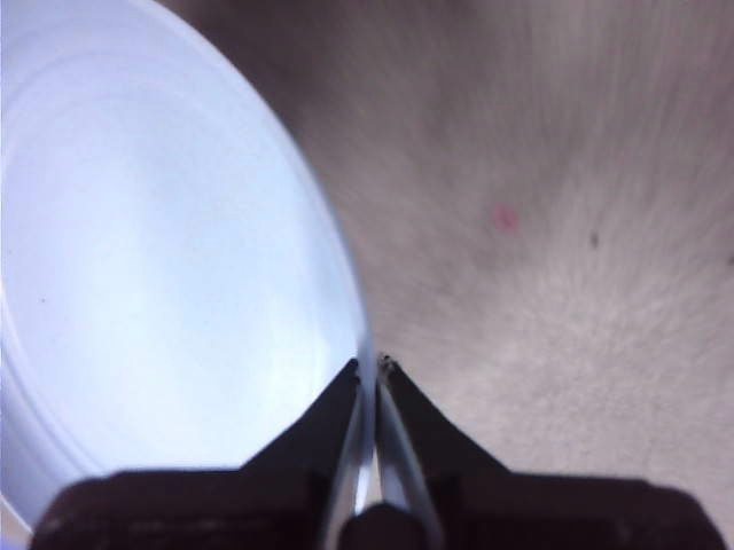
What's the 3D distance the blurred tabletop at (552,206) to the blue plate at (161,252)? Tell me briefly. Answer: 6.1 inches or so.
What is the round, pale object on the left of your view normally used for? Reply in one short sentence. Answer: It is normally used for serving or holding food.
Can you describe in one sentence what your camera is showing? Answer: A dark gripper is at the rim of a pale, bluish-white plate above a blurry greyish-brown surface with a small reddish spot on it.
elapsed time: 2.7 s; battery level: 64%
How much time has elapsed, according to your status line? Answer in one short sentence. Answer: The elapsed time is 2.7 s.
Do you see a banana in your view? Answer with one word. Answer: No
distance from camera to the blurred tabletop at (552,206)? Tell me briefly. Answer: I'd estimate 8.7 inches.
